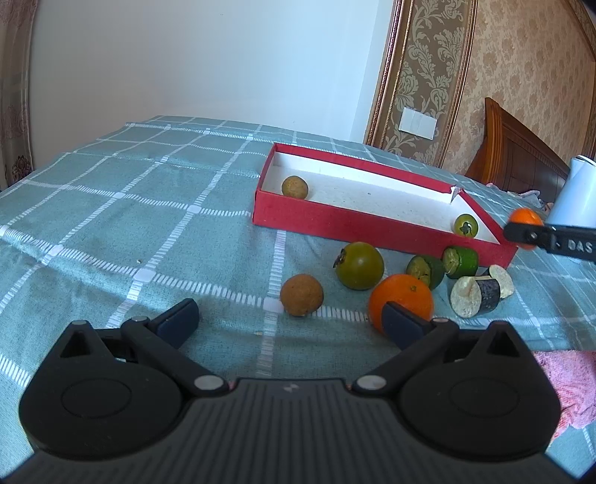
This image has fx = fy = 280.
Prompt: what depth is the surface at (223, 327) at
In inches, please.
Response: 6.0 in

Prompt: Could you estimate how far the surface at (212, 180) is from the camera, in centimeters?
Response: 32.6 cm

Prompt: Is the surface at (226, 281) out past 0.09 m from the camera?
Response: Yes

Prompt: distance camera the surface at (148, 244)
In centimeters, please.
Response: 20.1 cm

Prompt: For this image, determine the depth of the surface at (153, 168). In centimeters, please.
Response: 32.7 cm

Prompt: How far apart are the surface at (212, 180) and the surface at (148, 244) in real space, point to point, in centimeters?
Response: 14.7 cm

